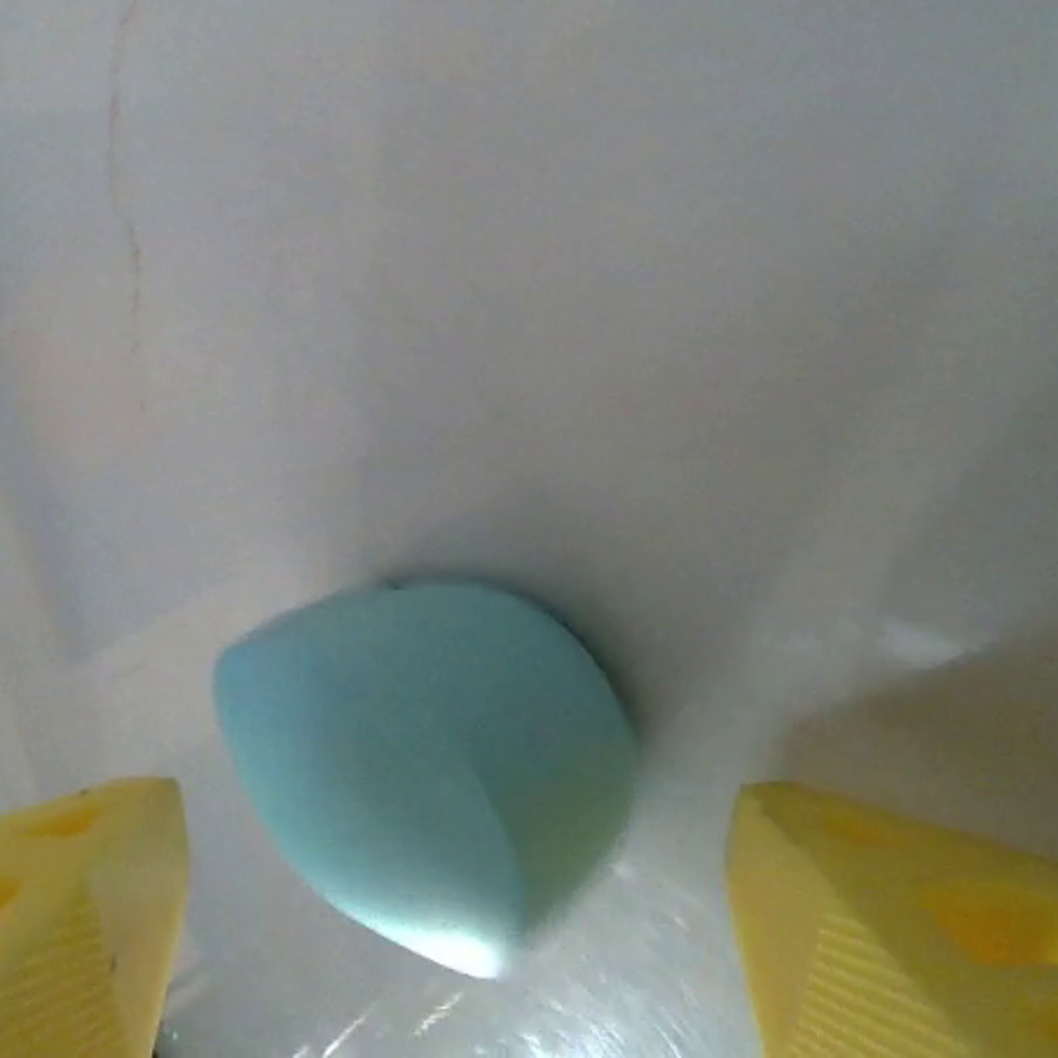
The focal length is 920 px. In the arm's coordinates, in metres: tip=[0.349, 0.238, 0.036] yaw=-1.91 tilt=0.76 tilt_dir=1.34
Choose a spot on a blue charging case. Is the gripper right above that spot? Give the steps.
Blue charging case: pixel (431, 743)
Where the gripper would land: (458, 825)
Gap right in the image ~ -0.002 m
Gap up in the image ~ 0.011 m
Image right, in the arm's axes = (cos(yaw), sin(yaw)) = (cos(-1.91), sin(-1.91)) = (-0.333, -0.943)
Image up, in the arm's axes = (-sin(yaw), cos(yaw)) = (0.943, -0.333)
Move = gap right * image right + gap up * image up = -0.002 * (-0.333, -0.943) + 0.011 * (0.943, -0.333) = (0.011, -0.002) m
Target = tip + move = (0.349, 0.238) + (0.011, -0.002) = (0.360, 0.236) m
Length of the move = sqrt(0.011**2 + (-0.002)**2) = 0.011 m
Lined up (within 0.02 m)? 0.011 < 0.02, so yes
